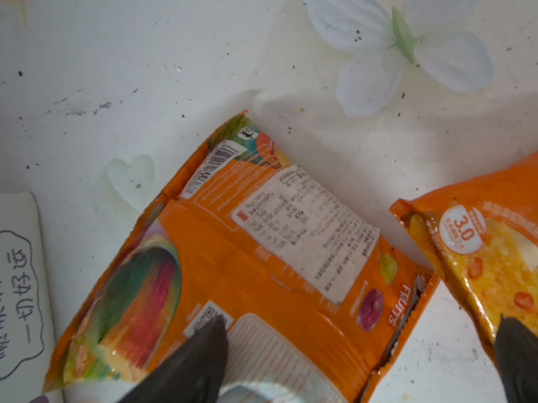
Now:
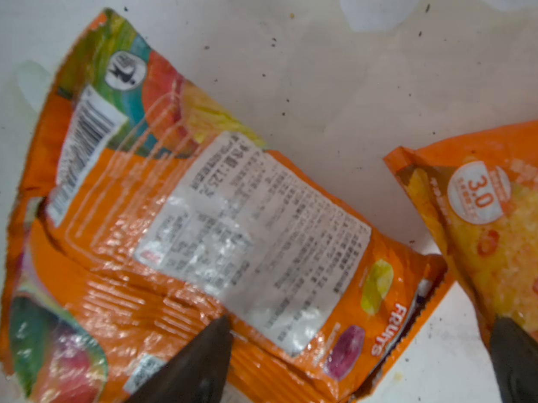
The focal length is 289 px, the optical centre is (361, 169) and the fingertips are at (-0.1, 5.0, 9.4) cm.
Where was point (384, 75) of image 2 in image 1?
[374, 147]
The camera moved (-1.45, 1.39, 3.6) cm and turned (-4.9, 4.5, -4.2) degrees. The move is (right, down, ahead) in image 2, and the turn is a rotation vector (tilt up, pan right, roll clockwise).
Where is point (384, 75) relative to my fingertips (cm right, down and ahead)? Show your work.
In image 1: (374, 147)
Lens distortion: small
Without the rotation = (374, 147) rotated by (4.9, -4.5, 4.2) degrees = (354, 122)
Disparity in y = 122 - 75 = 47 px
Pixels from centre = 122 - 169 = -47 px
Depth = (focal length · move down - pixels from centre · move ahead) / disparity = (289 · 1.39 - (-47) · 3.6) / 47 = (401.71 - (-169.2)) / 47 = 570.91 / 47 = 12.1 cm
Right of the camera ≈ 1.0 cm
Down from the camera ≈ -3.7 cm
From the fingertips = (right, down, depth) - fingertips = (1.0, -3.7, 12.1) - (-0.1, 5.0, 9.4) = (1.1, -8.7, 2.7) cm
Between the fingers? no
